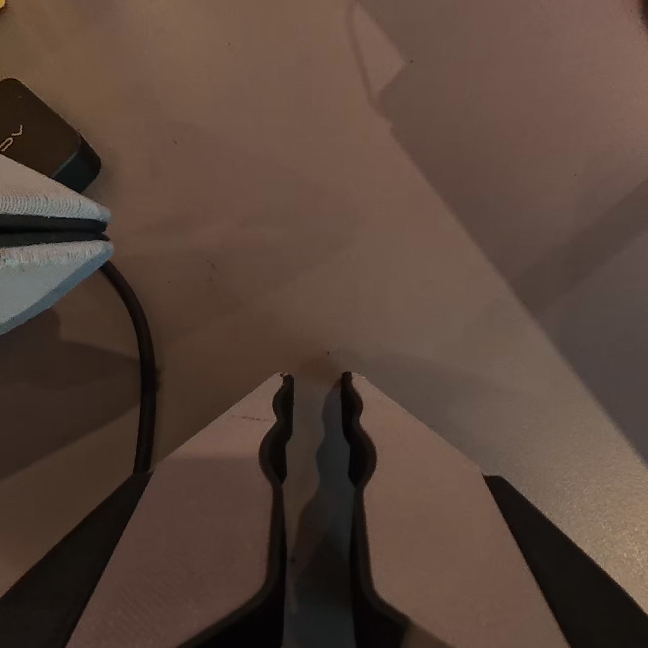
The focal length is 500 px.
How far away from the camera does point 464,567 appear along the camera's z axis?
0.231 feet

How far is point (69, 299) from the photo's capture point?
0.19m

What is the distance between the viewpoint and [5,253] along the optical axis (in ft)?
0.27

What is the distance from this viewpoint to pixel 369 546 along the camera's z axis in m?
0.07

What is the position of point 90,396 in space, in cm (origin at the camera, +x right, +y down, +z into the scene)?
(-8.1, 2.7, 17.2)

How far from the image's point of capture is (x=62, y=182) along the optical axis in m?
0.21

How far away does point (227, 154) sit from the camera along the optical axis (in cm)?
20.5

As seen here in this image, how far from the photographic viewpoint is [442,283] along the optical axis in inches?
6.45

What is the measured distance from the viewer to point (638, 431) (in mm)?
133

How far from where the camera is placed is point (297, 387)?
6.24 inches

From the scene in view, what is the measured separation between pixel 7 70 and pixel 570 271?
0.26 metres

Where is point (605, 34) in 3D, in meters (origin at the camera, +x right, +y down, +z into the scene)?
(0.093, -0.091, 0.192)

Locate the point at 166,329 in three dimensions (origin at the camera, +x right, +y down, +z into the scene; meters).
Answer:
(-0.055, 0.005, 0.177)
